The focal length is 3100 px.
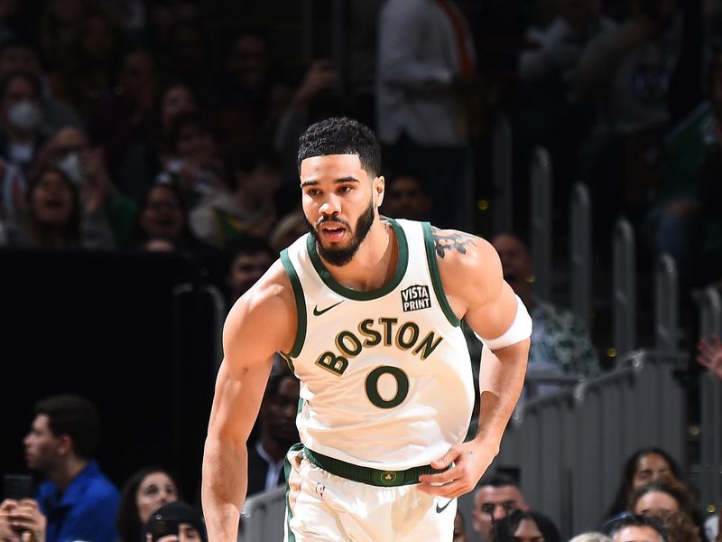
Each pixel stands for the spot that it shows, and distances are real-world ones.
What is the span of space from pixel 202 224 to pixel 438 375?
33.2ft

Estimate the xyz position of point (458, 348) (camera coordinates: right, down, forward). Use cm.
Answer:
(29, 23, 906)

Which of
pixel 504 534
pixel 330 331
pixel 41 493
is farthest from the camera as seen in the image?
pixel 41 493

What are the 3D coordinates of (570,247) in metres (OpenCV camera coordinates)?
(1.35, -0.15, 20.00)

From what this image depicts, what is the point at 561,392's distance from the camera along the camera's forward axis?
52.7ft

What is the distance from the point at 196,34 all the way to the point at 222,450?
45.9 ft

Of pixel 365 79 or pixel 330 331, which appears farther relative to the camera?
pixel 365 79

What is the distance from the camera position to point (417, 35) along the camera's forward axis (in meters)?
19.2

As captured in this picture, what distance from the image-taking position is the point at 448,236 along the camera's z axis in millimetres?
9086

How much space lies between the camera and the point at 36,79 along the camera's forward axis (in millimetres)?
20859

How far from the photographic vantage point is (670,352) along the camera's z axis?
17437 mm

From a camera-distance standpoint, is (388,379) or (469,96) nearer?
(388,379)

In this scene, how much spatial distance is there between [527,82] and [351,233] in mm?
12906

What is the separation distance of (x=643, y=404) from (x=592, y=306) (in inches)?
127

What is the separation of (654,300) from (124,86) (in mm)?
4175

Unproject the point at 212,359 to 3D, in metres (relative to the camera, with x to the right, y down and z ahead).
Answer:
(-0.75, 0.45, 15.64)

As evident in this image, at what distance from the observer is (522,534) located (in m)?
12.9

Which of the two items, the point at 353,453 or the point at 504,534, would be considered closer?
the point at 353,453

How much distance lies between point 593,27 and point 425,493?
483 inches

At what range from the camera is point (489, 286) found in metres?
9.08

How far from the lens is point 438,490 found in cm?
884

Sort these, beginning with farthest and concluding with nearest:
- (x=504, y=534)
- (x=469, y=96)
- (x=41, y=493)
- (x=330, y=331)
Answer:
(x=469, y=96) → (x=41, y=493) → (x=504, y=534) → (x=330, y=331)

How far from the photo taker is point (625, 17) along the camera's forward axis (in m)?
21.6
